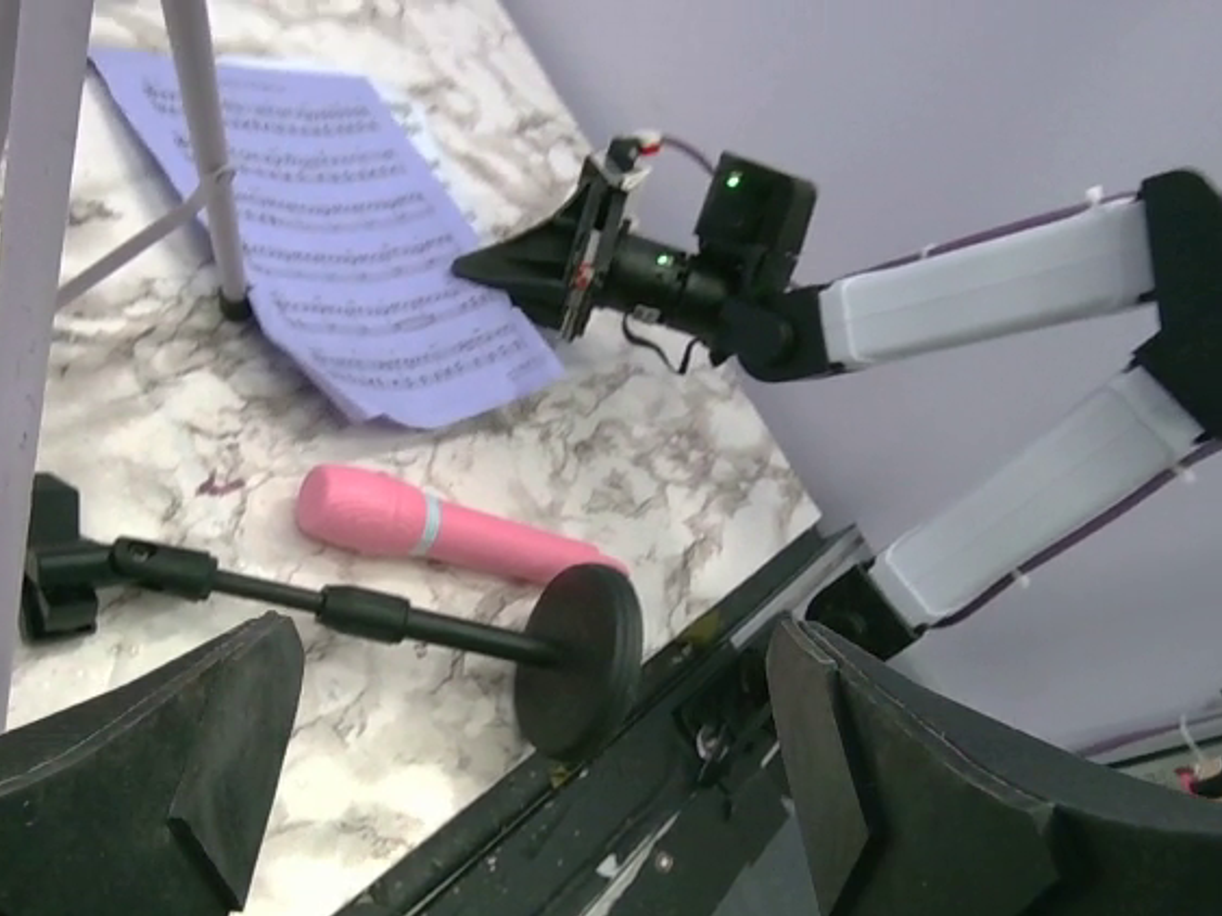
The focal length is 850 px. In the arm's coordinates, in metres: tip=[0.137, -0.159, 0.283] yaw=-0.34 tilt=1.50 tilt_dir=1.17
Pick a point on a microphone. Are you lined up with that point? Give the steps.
Microphone: at (354, 509)
Going straight down, the gripper lands at: (90, 897)
Gap right in the image ≈ 0.060 m
Gap up in the image ≈ 0.190 m
Image right, in the arm's axes = (cos(yaw), sin(yaw)) = (cos(-0.34), sin(-0.34)) = (0.943, -0.333)
Image up, in the arm's axes = (-sin(yaw), cos(yaw)) = (0.333, 0.943)
Move = gap right * image right + gap up * image up = 0.060 * (0.943, -0.333) + 0.190 * (0.333, 0.943) = (0.120, 0.159) m
Target = tip + move = (0.137, -0.159) + (0.120, 0.159) = (0.257, 0.000) m
Distance to move = sqrt(0.120^2 + 0.159^2) = 0.199 m
Lined up (within 0.02 m)? 0.199 >= 0.02, so no
